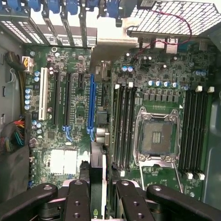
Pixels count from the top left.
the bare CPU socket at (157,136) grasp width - 2 inches
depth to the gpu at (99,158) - 5 inches
